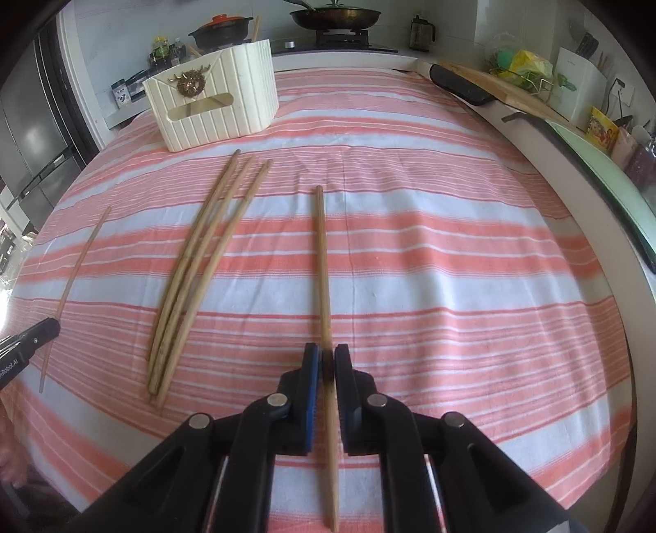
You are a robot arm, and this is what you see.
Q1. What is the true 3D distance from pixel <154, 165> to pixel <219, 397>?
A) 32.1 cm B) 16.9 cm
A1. A

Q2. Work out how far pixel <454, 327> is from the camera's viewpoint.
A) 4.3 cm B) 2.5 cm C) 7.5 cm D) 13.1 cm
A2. D

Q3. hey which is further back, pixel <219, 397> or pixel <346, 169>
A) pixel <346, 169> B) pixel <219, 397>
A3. A

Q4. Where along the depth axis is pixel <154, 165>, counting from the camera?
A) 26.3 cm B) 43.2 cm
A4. A

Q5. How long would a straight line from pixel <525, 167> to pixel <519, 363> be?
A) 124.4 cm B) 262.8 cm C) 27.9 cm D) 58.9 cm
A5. C

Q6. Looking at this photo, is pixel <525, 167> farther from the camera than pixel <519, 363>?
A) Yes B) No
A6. A

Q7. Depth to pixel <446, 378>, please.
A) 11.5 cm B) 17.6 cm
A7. A

